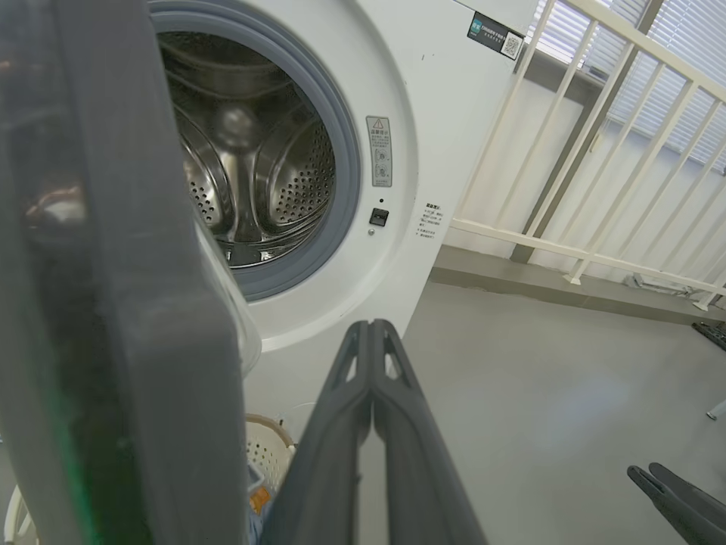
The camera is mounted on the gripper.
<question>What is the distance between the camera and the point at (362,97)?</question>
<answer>around 0.371 m</answer>
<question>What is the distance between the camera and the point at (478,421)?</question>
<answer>around 0.826 m</answer>
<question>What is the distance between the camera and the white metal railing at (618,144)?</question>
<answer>around 1.272 m</answer>
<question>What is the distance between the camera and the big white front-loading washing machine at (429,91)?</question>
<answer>around 0.375 m</answer>
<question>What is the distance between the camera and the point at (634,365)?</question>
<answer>around 1.234 m</answer>
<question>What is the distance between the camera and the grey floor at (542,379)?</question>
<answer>around 1.021 m</answer>
